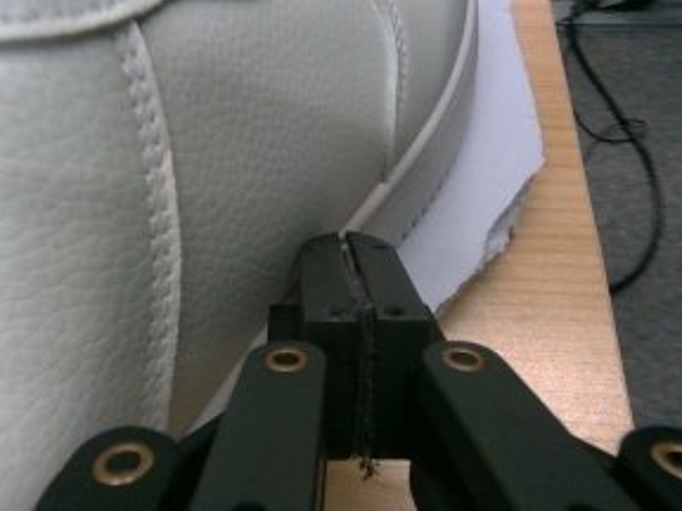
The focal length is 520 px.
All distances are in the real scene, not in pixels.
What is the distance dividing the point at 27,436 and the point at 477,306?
0.423 ft

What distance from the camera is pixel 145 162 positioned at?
2.94 inches

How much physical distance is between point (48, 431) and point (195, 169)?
0.05m

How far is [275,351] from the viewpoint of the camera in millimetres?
71

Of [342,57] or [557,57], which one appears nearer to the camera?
[342,57]

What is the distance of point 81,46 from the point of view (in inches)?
2.56

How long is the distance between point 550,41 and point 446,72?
10.5 cm

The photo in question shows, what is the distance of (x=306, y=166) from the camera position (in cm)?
10.8

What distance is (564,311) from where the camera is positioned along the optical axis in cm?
16.3

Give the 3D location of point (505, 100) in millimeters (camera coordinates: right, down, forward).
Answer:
(56, -54, 182)

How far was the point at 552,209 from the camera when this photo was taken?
182 millimetres

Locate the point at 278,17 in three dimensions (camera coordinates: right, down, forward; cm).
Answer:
(-1.2, -4.5, 9.5)

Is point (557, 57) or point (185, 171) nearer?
point (185, 171)

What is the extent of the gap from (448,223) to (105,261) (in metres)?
0.11

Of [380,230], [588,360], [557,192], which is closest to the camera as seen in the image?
[380,230]

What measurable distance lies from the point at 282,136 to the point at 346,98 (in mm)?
22

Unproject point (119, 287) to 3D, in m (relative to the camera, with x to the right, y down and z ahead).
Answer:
(-0.034, 0.005, 0.077)

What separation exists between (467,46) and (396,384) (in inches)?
4.87

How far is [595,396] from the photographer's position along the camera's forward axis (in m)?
0.15

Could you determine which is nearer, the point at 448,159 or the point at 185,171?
the point at 185,171

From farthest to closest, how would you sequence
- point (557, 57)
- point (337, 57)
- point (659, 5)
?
point (659, 5) > point (557, 57) > point (337, 57)

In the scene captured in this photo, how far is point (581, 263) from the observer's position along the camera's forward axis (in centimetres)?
17.1

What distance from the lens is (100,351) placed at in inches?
3.04
